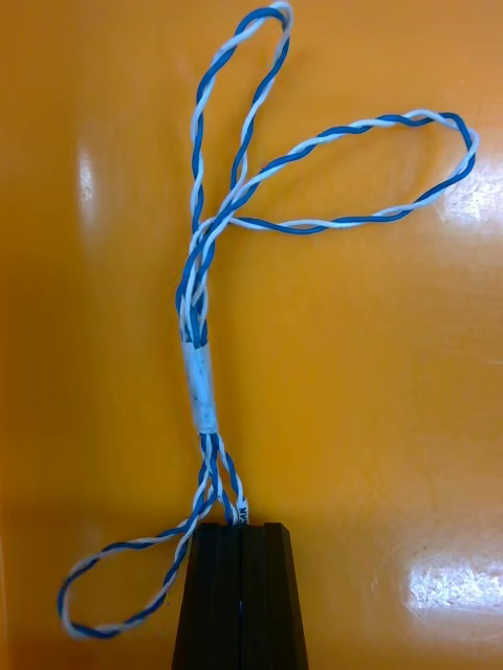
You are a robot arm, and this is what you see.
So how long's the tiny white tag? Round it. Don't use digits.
Two centimetres.
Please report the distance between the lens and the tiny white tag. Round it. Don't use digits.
Ten centimetres.
